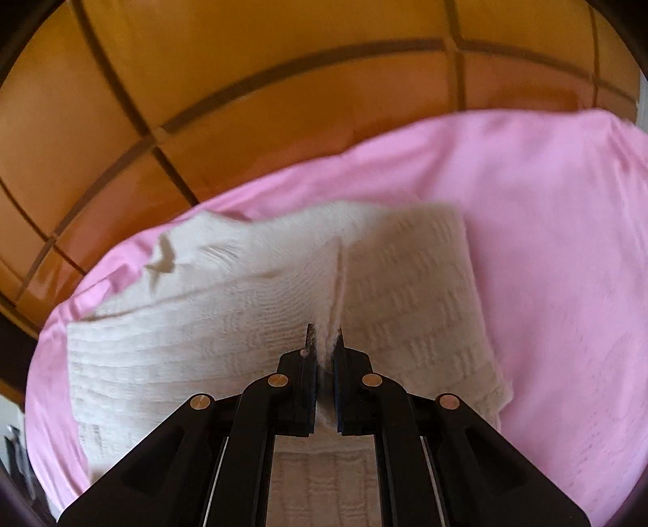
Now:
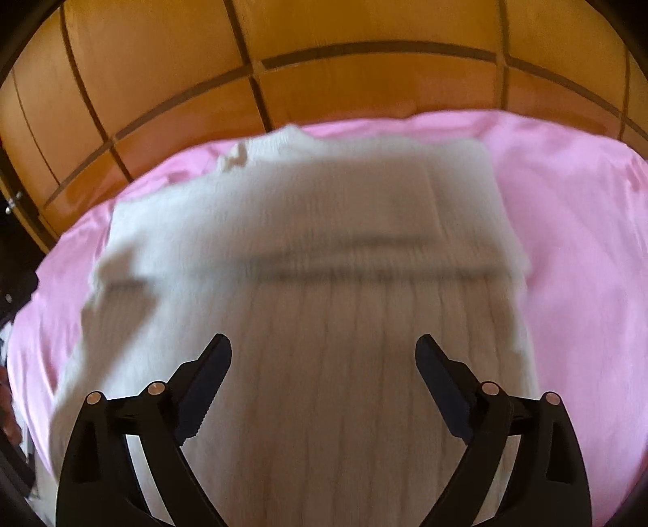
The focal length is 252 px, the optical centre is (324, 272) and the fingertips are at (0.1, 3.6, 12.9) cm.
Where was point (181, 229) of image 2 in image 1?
[124, 370]
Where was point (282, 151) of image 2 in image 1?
[199, 253]
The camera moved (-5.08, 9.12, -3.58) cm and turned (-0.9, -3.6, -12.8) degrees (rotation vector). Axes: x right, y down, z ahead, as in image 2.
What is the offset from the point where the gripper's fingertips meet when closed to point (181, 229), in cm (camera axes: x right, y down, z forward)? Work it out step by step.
In image 1: (124, 370)
Lens distortion: too large to triangulate
Depth ≈ 20.6 cm
Right of the camera ≈ -13.4 cm
Down from the camera ≈ -4.0 cm
From the fingertips = (right, down, depth) - fingertips = (-13.4, -4.0, 20.6) - (0.1, 3.6, 12.9) = (-13.5, -7.6, 7.7) cm
Would closing now pinch that exact spot? no
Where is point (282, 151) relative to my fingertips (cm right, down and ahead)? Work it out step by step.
In image 1: (199, 253)
Lens distortion: too large to triangulate
Depth ≈ 27.9 cm
Right of the camera ≈ -5.1 cm
Down from the camera ≈ -14.7 cm
From the fingertips = (right, down, depth) - fingertips = (-5.1, -14.7, 27.9) - (0.1, 3.6, 12.9) = (-5.2, -18.3, 15.0) cm
Would closing now pinch that exact spot? no
